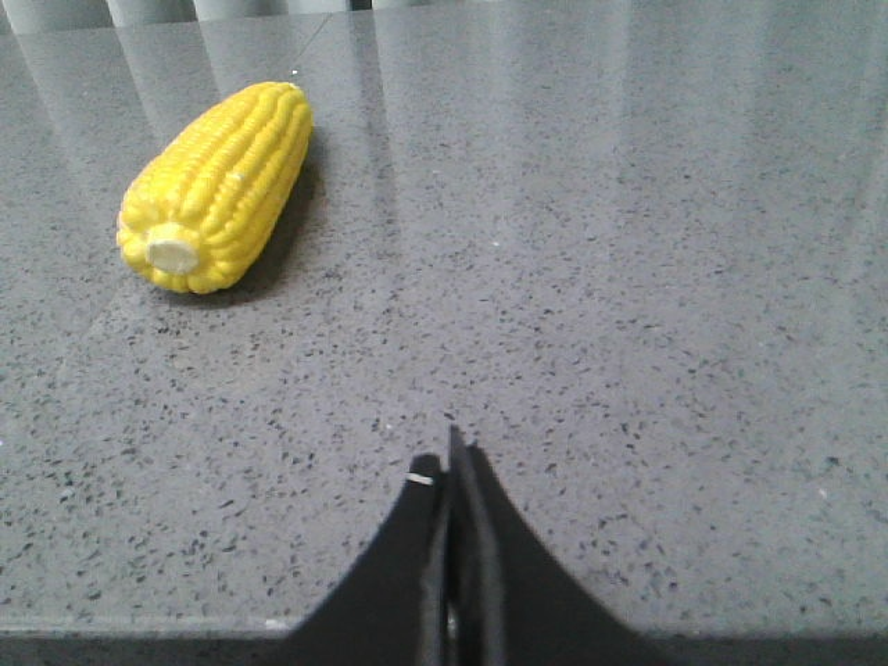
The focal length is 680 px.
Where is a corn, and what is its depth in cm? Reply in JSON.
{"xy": [221, 186], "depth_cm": 24.4}
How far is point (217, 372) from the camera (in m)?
0.22
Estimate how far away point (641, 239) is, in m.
0.27
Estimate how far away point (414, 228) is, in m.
0.29
